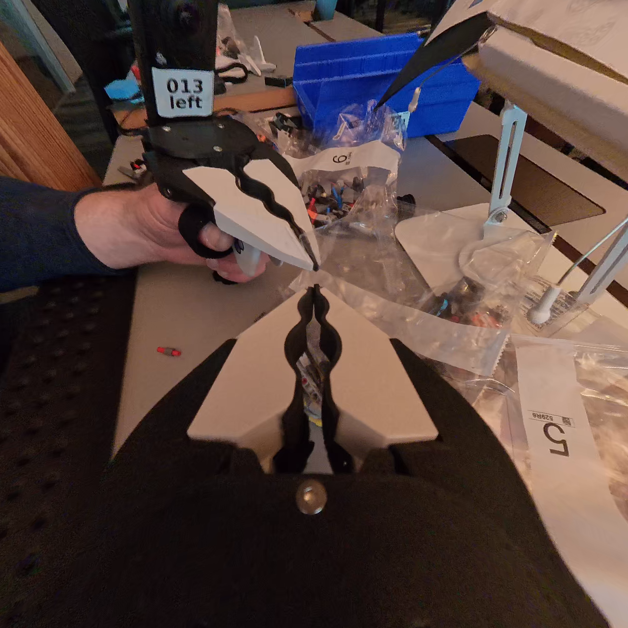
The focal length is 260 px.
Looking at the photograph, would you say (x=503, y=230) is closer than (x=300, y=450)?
No

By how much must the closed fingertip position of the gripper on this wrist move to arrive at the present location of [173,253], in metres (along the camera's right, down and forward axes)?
(-0.136, -0.043, 0.101)

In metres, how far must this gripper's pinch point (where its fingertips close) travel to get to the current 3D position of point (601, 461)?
0.213

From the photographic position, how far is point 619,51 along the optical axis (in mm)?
140

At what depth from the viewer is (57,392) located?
223 millimetres

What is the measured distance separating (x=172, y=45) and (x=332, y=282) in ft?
0.692

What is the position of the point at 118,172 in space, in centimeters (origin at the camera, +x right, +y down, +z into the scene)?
(-34.9, -25.3, 47.1)

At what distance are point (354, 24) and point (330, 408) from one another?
4.434ft

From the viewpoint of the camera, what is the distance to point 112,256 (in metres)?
0.277

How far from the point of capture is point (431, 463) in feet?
0.192

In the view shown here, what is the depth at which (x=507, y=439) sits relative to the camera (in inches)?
7.16

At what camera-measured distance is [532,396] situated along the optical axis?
193mm

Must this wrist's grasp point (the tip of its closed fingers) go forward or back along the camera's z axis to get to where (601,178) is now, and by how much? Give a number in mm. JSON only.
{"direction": "forward", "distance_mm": 244}

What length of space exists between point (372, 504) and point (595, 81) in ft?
0.760

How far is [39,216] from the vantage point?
0.843 feet

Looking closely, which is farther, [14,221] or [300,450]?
[14,221]

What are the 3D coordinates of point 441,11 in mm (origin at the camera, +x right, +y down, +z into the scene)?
(355, -840, 731)

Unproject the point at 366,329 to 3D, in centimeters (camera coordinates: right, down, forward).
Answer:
(2.0, 0.6, 10.0)

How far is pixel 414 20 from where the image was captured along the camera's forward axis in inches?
119.76

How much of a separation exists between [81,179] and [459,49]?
763mm

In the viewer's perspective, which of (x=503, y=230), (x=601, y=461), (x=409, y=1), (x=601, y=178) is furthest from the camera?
(x=409, y=1)

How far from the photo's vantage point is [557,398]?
0.190 meters

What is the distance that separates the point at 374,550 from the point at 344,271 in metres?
0.281

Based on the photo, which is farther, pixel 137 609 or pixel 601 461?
pixel 601 461

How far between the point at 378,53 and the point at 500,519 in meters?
0.749

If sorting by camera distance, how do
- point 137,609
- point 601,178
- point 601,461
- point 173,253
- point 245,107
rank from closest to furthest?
point 137,609 < point 601,461 < point 173,253 < point 601,178 < point 245,107

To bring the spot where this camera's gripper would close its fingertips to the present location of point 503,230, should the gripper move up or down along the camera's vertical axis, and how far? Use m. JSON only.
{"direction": "up", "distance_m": 0.090}
